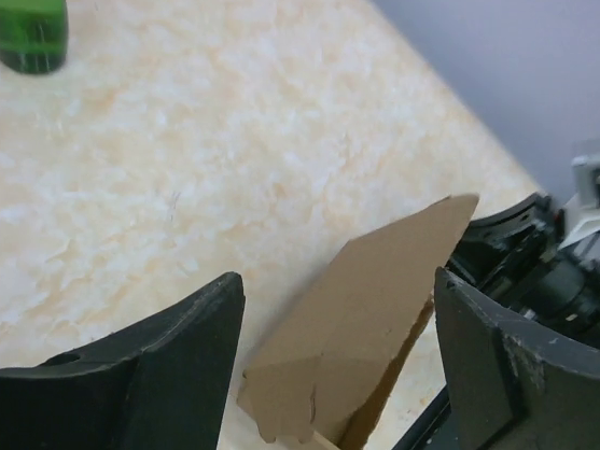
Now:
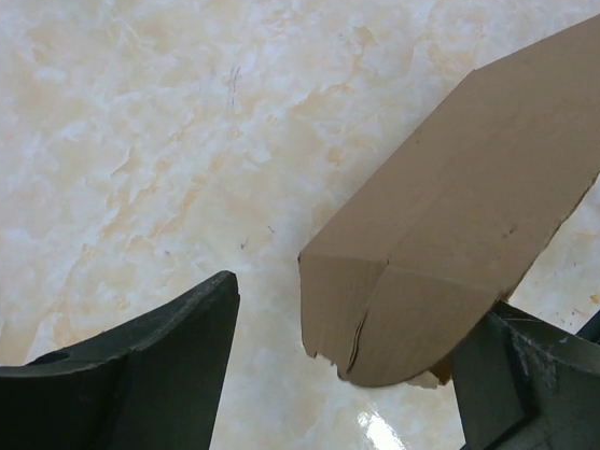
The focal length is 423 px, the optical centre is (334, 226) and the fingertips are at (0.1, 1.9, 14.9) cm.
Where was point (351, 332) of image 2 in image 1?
[305, 402]
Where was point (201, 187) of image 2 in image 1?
[135, 285]
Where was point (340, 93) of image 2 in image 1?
[258, 228]
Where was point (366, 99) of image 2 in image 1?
[277, 236]
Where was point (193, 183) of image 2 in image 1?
[127, 280]
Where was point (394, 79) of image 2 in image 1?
[298, 225]
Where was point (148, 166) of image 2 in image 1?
[85, 258]
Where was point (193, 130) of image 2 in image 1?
[133, 235]
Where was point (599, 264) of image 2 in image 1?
[425, 377]
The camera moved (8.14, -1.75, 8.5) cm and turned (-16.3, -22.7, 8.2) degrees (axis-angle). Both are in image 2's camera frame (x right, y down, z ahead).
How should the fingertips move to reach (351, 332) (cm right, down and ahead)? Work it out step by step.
Same point in image 1: (305, 402)
Lens distortion: small
With the camera's turn undone = (305, 402) rotated by (16.3, 22.7, -8.2) degrees = (491, 268)
Disparity in x = 491 - 351 = 140 px
Pixels from centre = 491 - 334 = 157 px
Depth = (focal length * move right - pixels from centre * move ahead) / disparity = (423 * 8.14 - 157 * 8.5) / 140 = (3443.22 - 1334.5) / 140 = 2108.72 / 140 = 15.1 cm
Right of the camera = (x - centre x) * depth / focal length = (351 - 334) * 15.1 / 423 = 0.6 cm
Down from the camera = (y - centre y) * depth / focal length = (332 - 226) * 15.1 / 423 = 3.8 cm
Offset = (right, down, depth) - fingertips = (0.6, 3.8, 15.1) - (0.1, 1.9, 14.9) = (0.5, 1.9, 0.2) cm
Between the fingers? maybe
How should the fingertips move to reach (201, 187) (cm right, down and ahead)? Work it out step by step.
Same point in image 1: (135, 285)
Lens distortion: small
With the camera's turn undone = (135, 285) rotated by (16.3, 22.7, -8.2) degrees = (317, 177)
Disparity in x = 317 - 201 = 116 px
Pixels from centre = 317 - 334 = -17 px
Depth = (focal length * move right - pixels from centre * move ahead) / disparity = (423 * 8.14 - (-17) * 8.5) / 116 = (3443.22 - (-144.5)) / 116 = 3587.72 / 116 = 30.9 cm
Right of the camera = (x - centre x) * depth / focal length = (201 - 334) * 30.9 / 423 = -9.7 cm
Down from the camera = (y - centre y) * depth / focal length = (187 - 226) * 30.9 / 423 = -2.8 cm
Offset = (right, down, depth) - fingertips = (-9.7, -2.8, 30.9) - (0.1, 1.9, 14.9) = (-9.8, -4.7, 16.0) cm
Between the fingers? no
